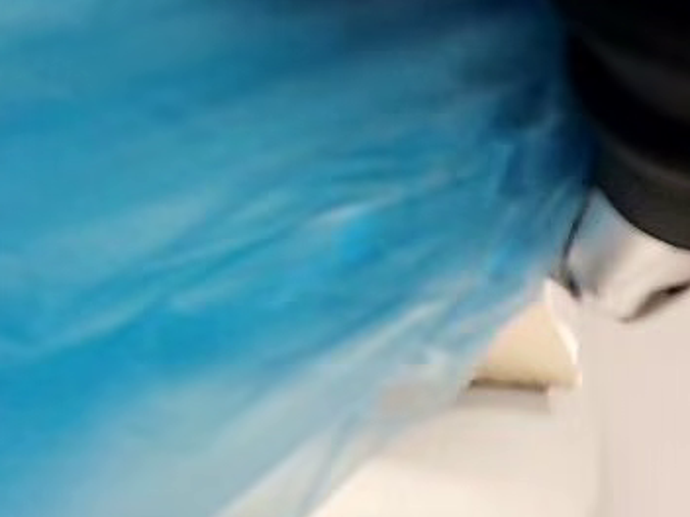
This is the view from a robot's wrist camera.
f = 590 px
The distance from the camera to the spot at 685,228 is 2.7 in.
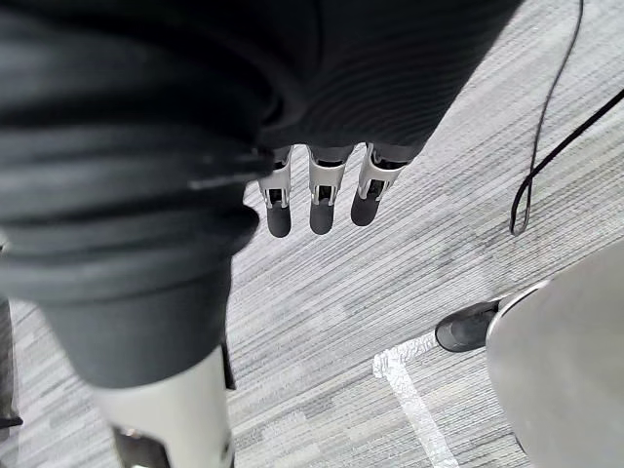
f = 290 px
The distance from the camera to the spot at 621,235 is 17.4 in.
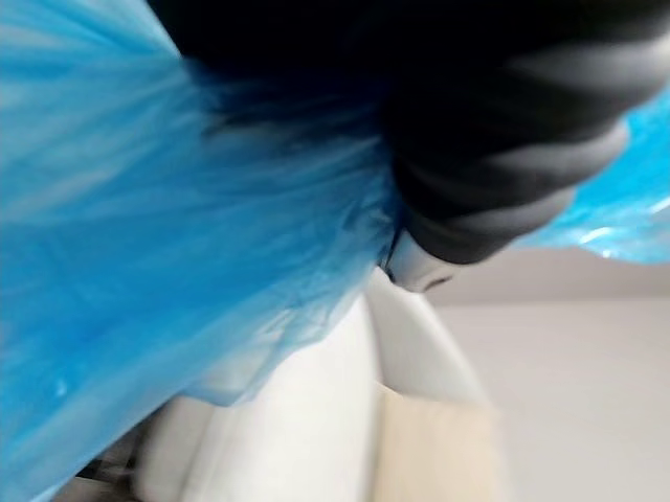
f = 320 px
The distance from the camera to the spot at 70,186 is 2.8 in.
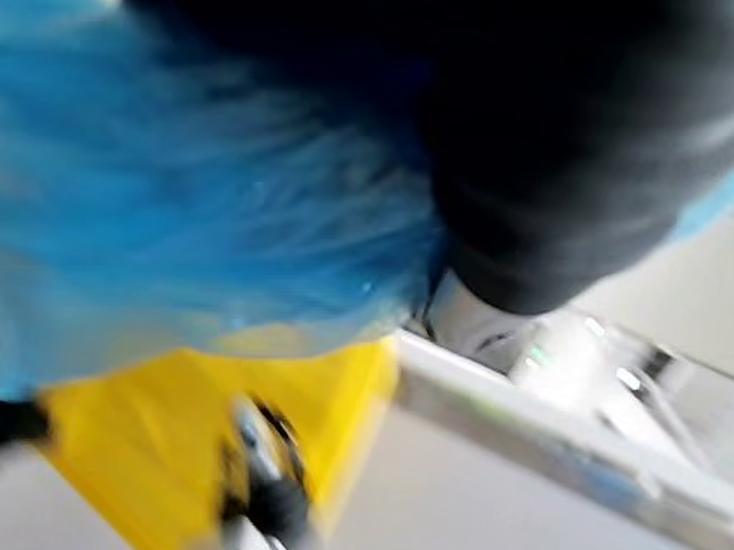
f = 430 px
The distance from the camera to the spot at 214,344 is 4.6 in.
